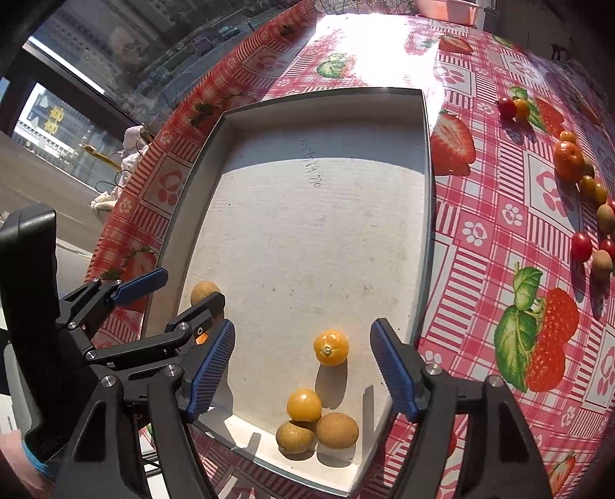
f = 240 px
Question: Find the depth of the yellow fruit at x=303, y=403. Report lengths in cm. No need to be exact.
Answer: 13

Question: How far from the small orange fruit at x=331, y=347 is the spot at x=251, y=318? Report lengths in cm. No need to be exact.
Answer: 7

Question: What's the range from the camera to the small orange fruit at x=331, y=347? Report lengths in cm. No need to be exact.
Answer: 13

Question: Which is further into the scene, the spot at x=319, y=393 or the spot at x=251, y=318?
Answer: spot at x=251, y=318

